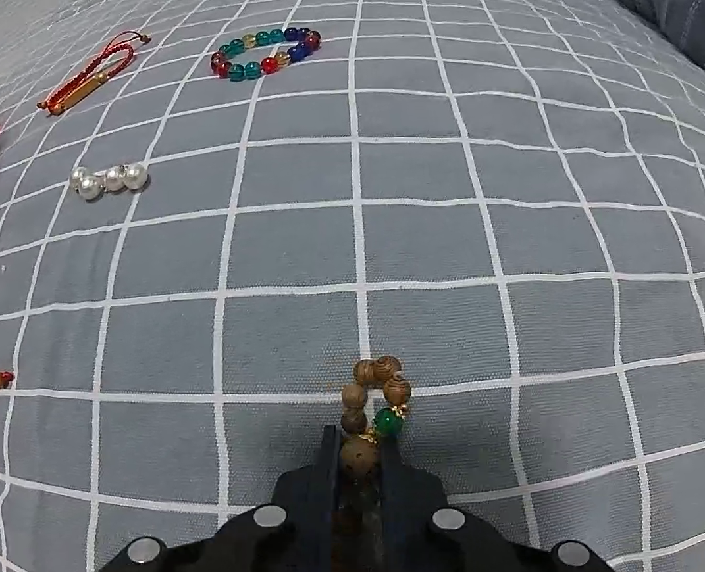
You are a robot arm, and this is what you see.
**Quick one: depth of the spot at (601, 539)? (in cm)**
9.4 cm

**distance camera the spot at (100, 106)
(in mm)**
208 mm

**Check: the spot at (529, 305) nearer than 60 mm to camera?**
no

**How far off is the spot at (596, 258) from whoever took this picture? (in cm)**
14.3 cm

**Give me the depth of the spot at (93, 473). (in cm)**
11.0 cm

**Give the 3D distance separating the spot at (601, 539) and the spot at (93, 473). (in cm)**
17.6 cm

